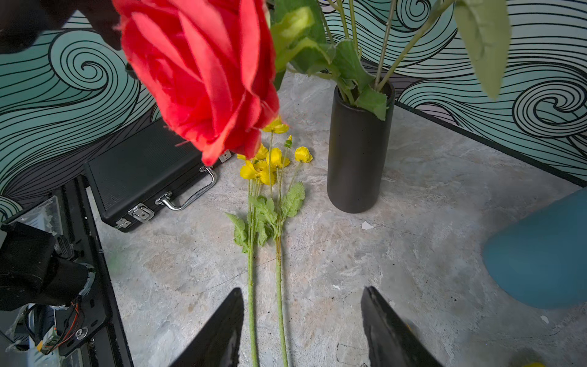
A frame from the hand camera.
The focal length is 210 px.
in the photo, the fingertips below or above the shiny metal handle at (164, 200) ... below
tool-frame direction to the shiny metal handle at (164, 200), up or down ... down
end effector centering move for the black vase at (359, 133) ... right by 7cm, up by 2cm
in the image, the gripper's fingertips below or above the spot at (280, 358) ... above
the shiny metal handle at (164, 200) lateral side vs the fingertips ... left
